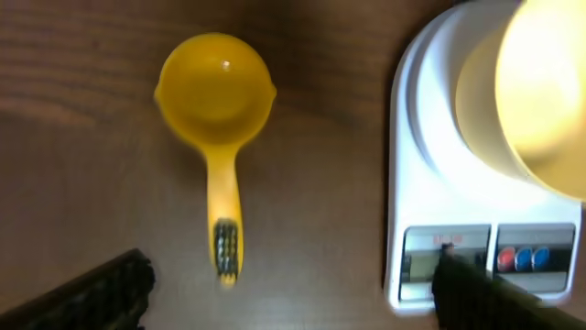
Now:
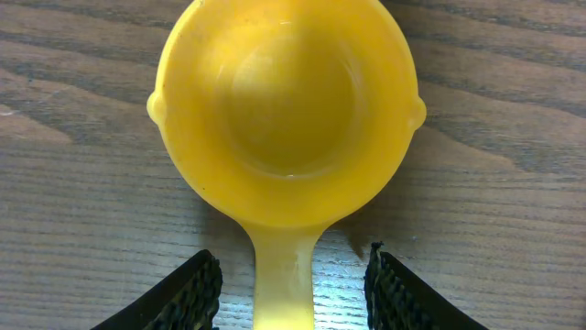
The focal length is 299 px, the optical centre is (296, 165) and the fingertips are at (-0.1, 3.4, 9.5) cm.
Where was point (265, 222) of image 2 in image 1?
[211, 143]
